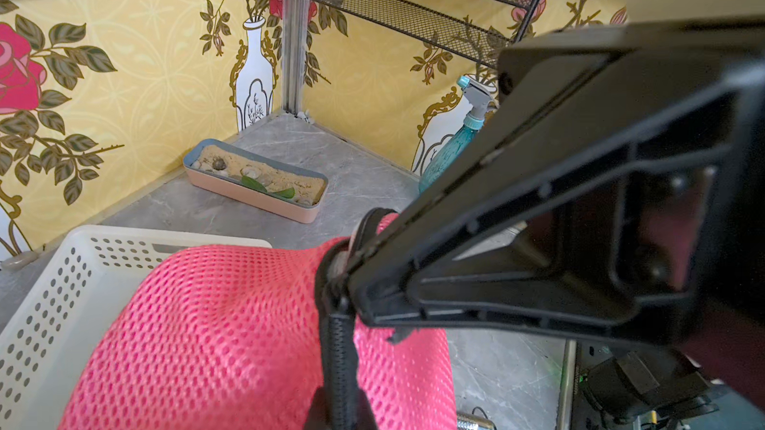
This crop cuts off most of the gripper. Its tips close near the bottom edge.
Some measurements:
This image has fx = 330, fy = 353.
For alignment with the perforated basket at pixel x=18, y=343, would you move the gripper left or right? Reply in plain English.
Answer:
Horizontally, the perforated basket at pixel x=18, y=343 is offset from the gripper to the left.
Along the approach axis only, how far from the fingertips to the perforated basket at pixel x=18, y=343 (inches)? Reply in plain English.
Answer:
The approach depth from the fingertips to the perforated basket at pixel x=18, y=343 is about 7.3 in.
